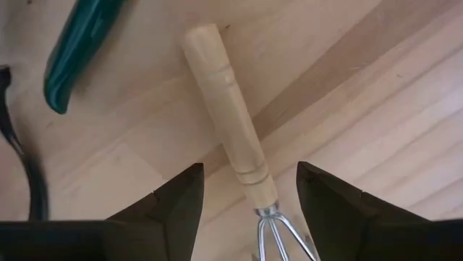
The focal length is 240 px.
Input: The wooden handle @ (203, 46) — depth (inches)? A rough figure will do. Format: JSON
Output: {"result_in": 4}
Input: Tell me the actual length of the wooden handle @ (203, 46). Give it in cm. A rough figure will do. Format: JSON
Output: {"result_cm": 9}
